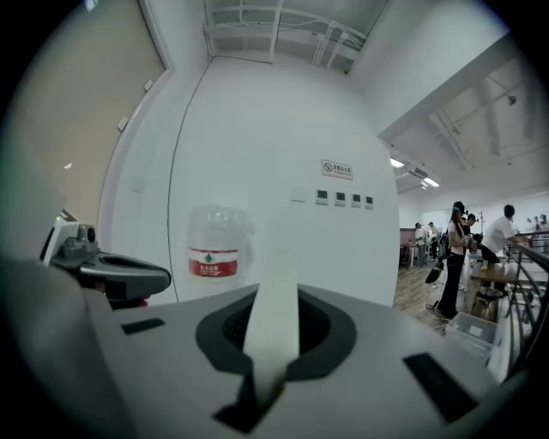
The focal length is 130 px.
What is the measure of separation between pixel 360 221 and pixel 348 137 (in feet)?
2.294

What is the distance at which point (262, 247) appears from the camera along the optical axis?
0.696 metres

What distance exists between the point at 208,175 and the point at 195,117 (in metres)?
0.531

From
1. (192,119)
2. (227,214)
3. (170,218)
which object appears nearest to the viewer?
(227,214)

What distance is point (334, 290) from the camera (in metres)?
0.730

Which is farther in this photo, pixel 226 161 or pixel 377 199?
pixel 377 199

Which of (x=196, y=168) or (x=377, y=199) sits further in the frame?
(x=377, y=199)

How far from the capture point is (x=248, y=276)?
0.666 meters

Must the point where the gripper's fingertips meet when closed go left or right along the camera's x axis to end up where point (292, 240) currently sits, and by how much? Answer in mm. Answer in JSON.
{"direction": "right", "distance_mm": 91}

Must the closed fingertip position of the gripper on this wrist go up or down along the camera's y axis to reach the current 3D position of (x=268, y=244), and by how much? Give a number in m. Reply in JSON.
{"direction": "down", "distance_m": 0.090}

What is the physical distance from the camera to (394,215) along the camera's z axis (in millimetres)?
873

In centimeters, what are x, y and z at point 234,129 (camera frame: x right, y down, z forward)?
(-28.7, -60.1, 74.2)

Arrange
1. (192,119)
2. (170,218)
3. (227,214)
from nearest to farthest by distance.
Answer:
1. (227,214)
2. (170,218)
3. (192,119)

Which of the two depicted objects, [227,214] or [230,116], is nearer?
[227,214]

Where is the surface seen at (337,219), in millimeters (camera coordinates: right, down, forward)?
(387, 0, 784)

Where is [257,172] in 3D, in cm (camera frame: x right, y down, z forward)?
(-11.6, -27.6, 73.6)

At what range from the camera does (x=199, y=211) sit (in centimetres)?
45.0

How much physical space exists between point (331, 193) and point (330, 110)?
821 millimetres

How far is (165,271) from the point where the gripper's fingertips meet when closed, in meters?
0.131

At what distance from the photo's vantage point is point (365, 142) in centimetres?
91.2

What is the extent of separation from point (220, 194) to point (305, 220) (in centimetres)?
52.0

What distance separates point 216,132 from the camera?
0.721 metres

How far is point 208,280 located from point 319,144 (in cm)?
103.2

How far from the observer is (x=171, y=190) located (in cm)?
64.0

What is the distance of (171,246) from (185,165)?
0.500 meters

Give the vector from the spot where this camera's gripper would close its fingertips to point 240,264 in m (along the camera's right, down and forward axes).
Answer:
(-0.143, 0.133, 0.393)

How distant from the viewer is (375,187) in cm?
86.6
